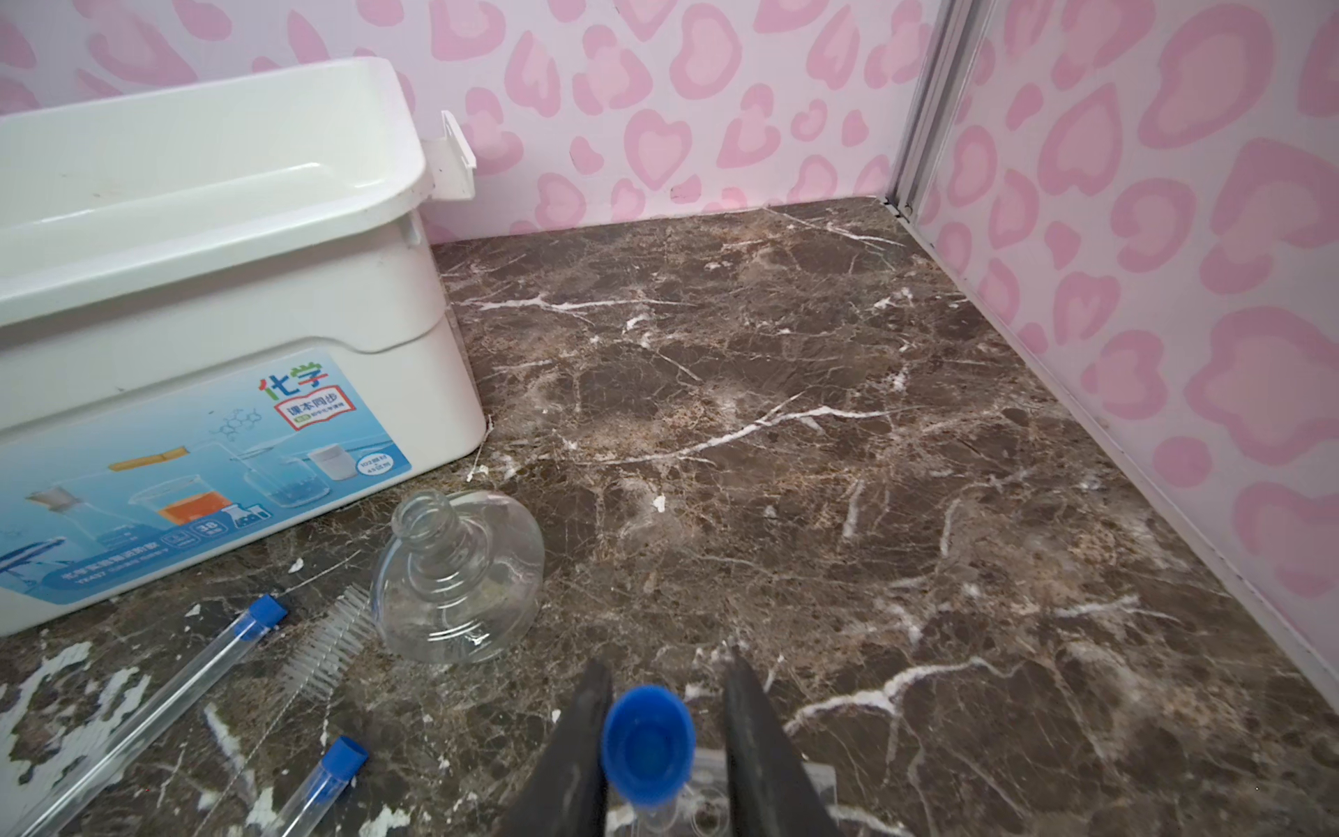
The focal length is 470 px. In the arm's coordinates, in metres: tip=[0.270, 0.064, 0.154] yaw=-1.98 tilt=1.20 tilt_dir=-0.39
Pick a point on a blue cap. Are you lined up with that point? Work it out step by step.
Blue cap: pixel (648, 742)
Spot straight below the gripper: (660, 688)
Offset right in the picture ~ -0.001 m
Offset up in the picture ~ -0.010 m
Picture right, in the arm's axes = (cos(yaw), sin(yaw)) = (cos(-1.98), sin(-1.98)) = (-0.398, -0.917)
Picture up, in the arm's axes = (-sin(yaw), cos(yaw)) = (0.917, -0.398)
Move = offset right * picture right + offset up * picture up = -0.001 * (-0.398, -0.917) + (-0.010) * (0.917, -0.398) = (-0.009, 0.005) m
New position = tip + move = (0.270, 0.064) + (-0.009, 0.005) = (0.261, 0.069) m
Distance to move = sqrt((-0.009)**2 + 0.005**2) = 0.010 m
Lined up (within 0.02 m)? 0.010 < 0.02, so yes
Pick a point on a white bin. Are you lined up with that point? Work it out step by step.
White bin: pixel (225, 323)
Spot straight below the gripper: (660, 688)
Offset right in the picture ~ -0.178 m
Offset up in the picture ~ 0.133 m
Picture right, in the arm's axes = (cos(yaw), sin(yaw)) = (cos(-1.98), sin(-1.98)) = (-0.398, -0.917)
Picture up, in the arm's axes = (-sin(yaw), cos(yaw)) = (0.917, -0.398)
Move = offset right * picture right + offset up * picture up = -0.178 * (-0.398, -0.917) + 0.133 * (0.917, -0.398) = (0.193, 0.110) m
New position = tip + move = (0.270, 0.064) + (0.193, 0.110) = (0.463, 0.174) m
Distance to move = sqrt(0.193**2 + 0.110**2) = 0.222 m
Lined up (within 0.02 m)? 0.222 >= 0.02, so no
